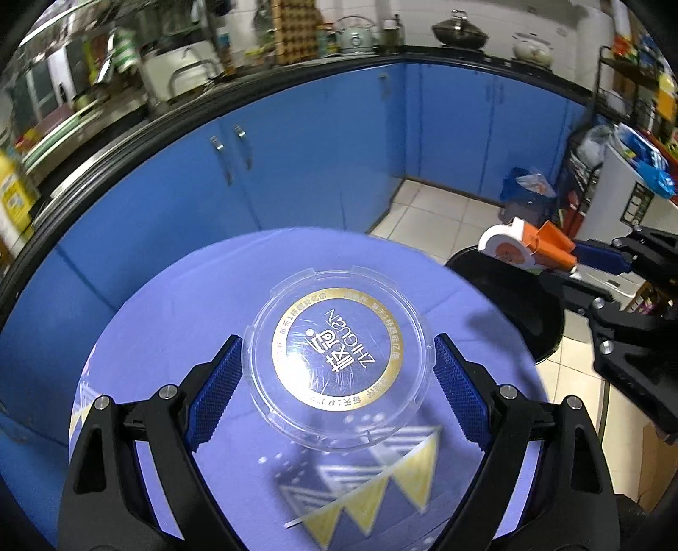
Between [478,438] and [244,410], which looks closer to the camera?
[478,438]

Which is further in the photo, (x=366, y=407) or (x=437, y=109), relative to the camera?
(x=437, y=109)

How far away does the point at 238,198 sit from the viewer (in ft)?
1.770

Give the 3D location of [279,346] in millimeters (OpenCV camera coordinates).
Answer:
(-25, 32, 108)

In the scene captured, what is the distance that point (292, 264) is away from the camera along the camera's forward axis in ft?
1.045

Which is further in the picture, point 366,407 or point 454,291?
point 454,291

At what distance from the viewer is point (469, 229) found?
118.9 cm

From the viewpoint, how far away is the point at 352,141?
84.2 centimetres

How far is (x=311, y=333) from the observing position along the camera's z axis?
111mm

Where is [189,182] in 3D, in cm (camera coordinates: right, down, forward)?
(-28.1, -17.2, 41.7)

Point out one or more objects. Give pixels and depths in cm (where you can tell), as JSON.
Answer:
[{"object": "white appliance", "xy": [623, 199]}, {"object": "clear round plastic lid", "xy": [339, 356]}, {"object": "small blue-lined bin", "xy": [526, 191], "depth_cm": 91.1}, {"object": "purple round table", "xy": [170, 322], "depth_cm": 27.8}]

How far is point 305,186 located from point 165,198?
0.424 m

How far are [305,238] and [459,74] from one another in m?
1.199

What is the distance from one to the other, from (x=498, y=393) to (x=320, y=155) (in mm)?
780

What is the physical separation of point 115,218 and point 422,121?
54.83 inches

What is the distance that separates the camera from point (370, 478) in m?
0.157

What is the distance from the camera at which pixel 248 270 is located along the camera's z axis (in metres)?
0.322

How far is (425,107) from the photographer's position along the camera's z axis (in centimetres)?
110.4
